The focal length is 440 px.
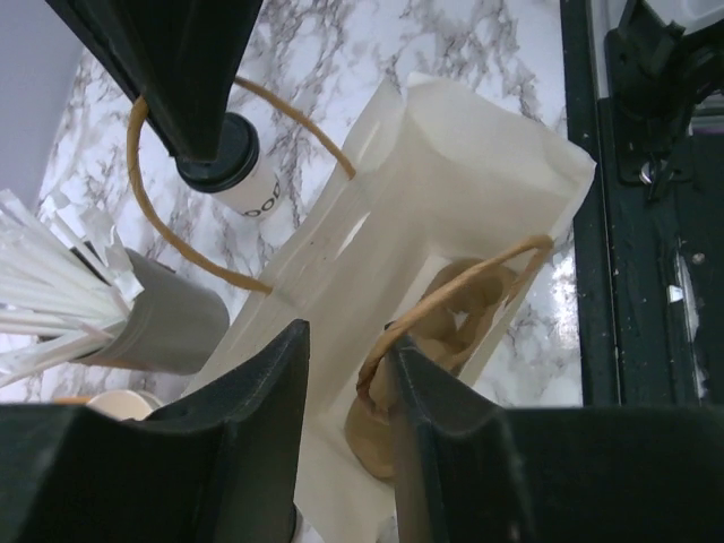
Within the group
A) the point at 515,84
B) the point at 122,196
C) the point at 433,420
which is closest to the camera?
the point at 433,420

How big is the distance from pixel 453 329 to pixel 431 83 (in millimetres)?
264

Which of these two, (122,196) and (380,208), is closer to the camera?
(380,208)

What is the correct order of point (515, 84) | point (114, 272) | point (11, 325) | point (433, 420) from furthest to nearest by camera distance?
1. point (515, 84)
2. point (11, 325)
3. point (114, 272)
4. point (433, 420)

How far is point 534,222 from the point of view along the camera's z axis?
281mm

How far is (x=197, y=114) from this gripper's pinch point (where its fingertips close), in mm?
96

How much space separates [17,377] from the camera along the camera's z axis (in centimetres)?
31.8

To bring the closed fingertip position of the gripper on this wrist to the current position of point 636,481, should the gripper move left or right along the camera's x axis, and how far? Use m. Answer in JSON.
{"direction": "right", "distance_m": 0.026}

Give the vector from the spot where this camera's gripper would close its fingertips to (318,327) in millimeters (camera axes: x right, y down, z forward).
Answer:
(-26, 17, 162)

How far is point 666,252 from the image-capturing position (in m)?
0.442

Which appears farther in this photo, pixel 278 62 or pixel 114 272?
pixel 278 62

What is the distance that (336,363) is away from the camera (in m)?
0.390

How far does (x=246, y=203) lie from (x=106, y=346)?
20.4 cm

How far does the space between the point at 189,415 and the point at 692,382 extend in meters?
0.474

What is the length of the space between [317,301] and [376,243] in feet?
0.216

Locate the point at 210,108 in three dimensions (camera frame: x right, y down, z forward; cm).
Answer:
(-5.8, -6.3, 16.6)

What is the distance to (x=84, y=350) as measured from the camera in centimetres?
35.0

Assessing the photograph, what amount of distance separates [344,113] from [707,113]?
40.6 centimetres

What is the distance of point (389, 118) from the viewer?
0.255 metres

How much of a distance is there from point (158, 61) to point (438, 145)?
173 millimetres

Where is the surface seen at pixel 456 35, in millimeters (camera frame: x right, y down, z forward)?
(118, -310, 566)

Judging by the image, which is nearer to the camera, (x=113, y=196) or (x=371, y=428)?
(x=371, y=428)

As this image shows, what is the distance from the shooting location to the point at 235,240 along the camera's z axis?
54.2cm

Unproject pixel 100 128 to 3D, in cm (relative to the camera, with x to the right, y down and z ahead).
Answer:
(-38.7, -21.7, 64.0)

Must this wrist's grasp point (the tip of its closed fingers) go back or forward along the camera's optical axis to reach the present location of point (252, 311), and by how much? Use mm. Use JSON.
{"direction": "forward", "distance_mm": 80}

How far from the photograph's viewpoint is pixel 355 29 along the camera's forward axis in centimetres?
60.0

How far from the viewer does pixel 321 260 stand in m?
0.262
